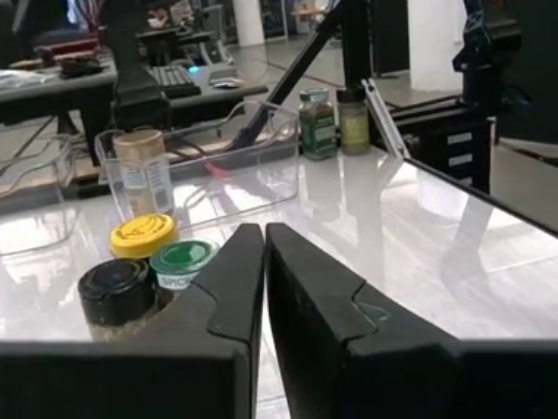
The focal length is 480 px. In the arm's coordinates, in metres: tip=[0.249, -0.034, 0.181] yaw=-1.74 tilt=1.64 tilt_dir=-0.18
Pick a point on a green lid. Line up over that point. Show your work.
Green lid: at (184, 256)
Spot straight below the gripper: below the image
Gap right in the image ≈ -0.046 m
Gap up in the image ≈ 0.171 m
Image right, in the arm's axes = (cos(yaw), sin(yaw)) = (cos(-1.74), sin(-1.74)) = (-0.168, -0.986)
Image up, in the arm's axes = (-sin(yaw), cos(yaw)) = (0.986, -0.168)
Move = gap right × image right + gap up × image up = -0.046 × (-0.168, -0.986) + 0.171 × (0.986, -0.168) = (0.176, 0.017) m
Goal = tip + move = (0.249, -0.034) + (0.176, 0.017) = (0.425, -0.017) m
Distance to move = √(0.176² + 0.017²) = 0.177 m
Lined up to begin with (within 0.02 m)? 0.177 ≥ 0.02, so no
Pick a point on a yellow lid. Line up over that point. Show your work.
Yellow lid: at (149, 233)
Spot straight below the gripper: below the image
Gap right in the image ≈ -0.075 m
Gap up in the image ≈ 0.210 m
Image right, in the arm's axes = (cos(yaw), sin(yaw)) = (cos(-1.74), sin(-1.74)) = (-0.168, -0.986)
Image up, in the arm's axes = (-sin(yaw), cos(yaw)) = (0.986, -0.168)
Move = gap right × image right + gap up × image up = -0.075 × (-0.168, -0.986) + 0.210 × (0.986, -0.168) = (0.220, 0.039) m
Goal = tip + move = (0.249, -0.034) + (0.220, 0.039) = (0.469, 0.005) m
Distance to move = √(0.220² + 0.039²) = 0.223 m
Lined up to begin with (within 0.02 m)? 0.223 ≥ 0.02, so no
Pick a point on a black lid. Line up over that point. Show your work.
Black lid: at (116, 285)
Spot straight below the gripper: below the image
Gap right in the image ≈ -0.086 m
Gap up in the image ≈ 0.150 m
Image right, in the arm's axes = (cos(yaw), sin(yaw)) = (cos(-1.74), sin(-1.74)) = (-0.168, -0.986)
Image up, in the arm's axes = (-sin(yaw), cos(yaw)) = (0.986, -0.168)
Move = gap right × image right + gap up × image up = -0.086 × (-0.168, -0.986) + 0.150 × (0.986, -0.168) = (0.162, 0.060) m
Goal = tip + move = (0.249, -0.034) + (0.162, 0.060) = (0.411, 0.026) m
Distance to move = √(0.162² + 0.060²) = 0.173 m
Lined up to begin with (within 0.02 m)? 0.173 ≥ 0.02, so no
